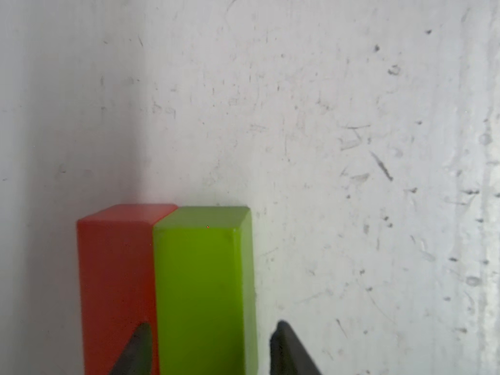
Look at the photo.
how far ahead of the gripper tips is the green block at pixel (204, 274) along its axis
approx. 1.4 centimeters
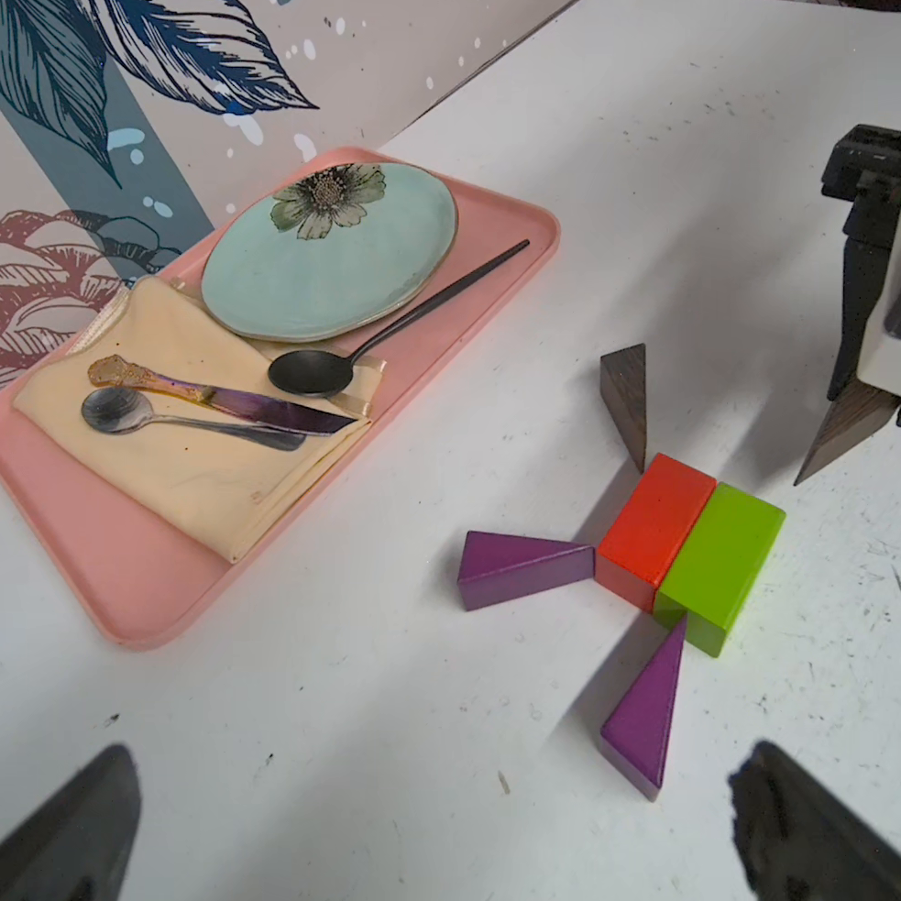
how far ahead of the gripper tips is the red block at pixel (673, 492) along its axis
approx. 17.6 centimeters
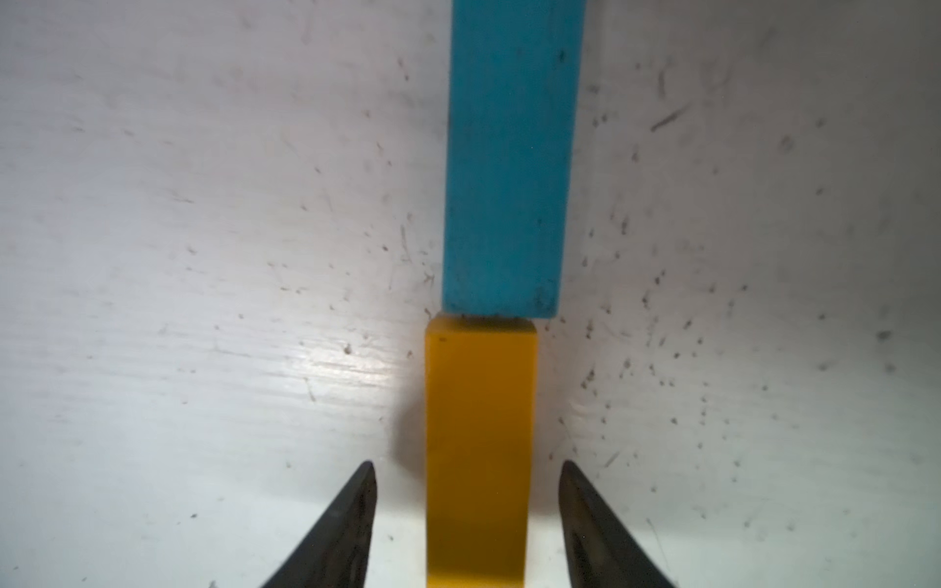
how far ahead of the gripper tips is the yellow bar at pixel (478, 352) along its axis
approx. 0.7 centimeters
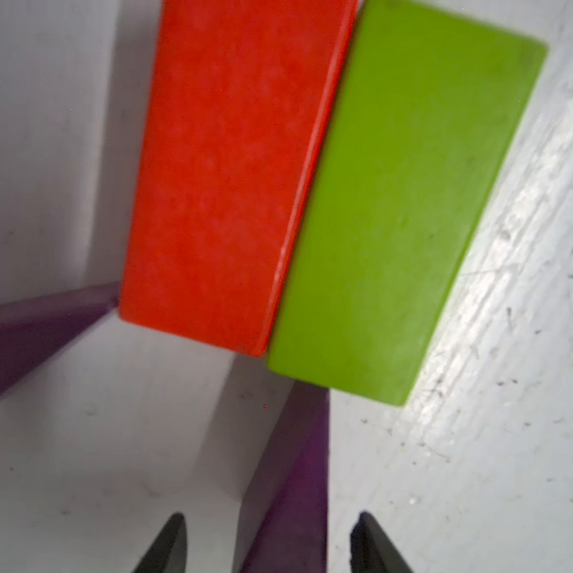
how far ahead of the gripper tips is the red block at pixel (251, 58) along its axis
approx. 0.6 centimeters
